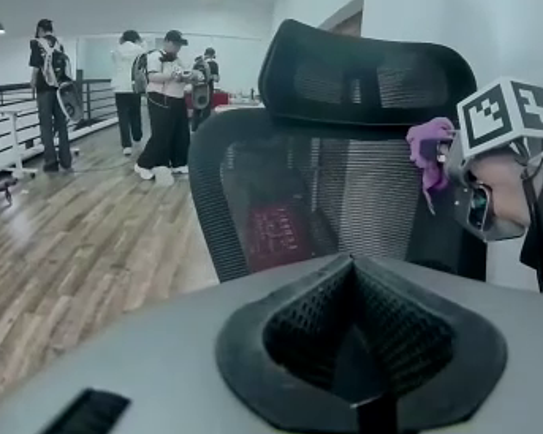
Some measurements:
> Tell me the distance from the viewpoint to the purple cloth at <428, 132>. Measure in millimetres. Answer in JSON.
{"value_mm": 288}
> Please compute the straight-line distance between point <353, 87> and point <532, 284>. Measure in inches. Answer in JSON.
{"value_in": 21.9}
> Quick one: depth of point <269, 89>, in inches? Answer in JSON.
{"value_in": 10.7}
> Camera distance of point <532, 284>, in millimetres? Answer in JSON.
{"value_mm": 332}
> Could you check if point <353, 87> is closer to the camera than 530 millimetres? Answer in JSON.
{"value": true}
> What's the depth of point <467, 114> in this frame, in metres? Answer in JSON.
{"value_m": 0.166}
